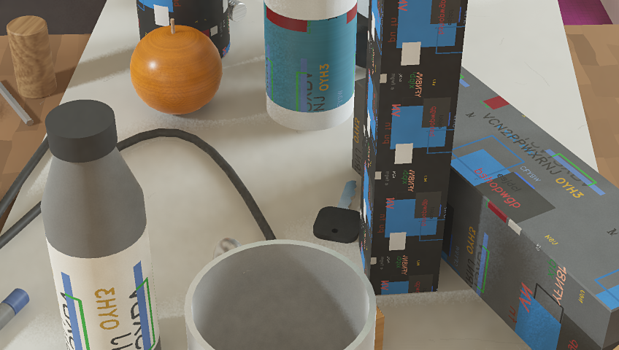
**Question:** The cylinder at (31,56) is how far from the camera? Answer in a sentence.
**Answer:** The camera sees the cylinder at (31,56) at a depth of 28.9 in.

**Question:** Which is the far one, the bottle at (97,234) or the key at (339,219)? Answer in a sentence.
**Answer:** Depth comparison of the bottle at (97,234) and the key at (339,219): the farther is the key.

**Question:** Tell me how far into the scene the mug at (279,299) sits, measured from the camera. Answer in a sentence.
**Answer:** From the look of it, the mug at (279,299) is 20.3 in from the camera.

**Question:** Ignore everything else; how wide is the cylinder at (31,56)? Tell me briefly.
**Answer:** The width of the cylinder at (31,56) is 1.0 in.

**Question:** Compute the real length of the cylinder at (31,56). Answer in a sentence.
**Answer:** The maximum extent of the cylinder at (31,56) is roughly 2.3 in.

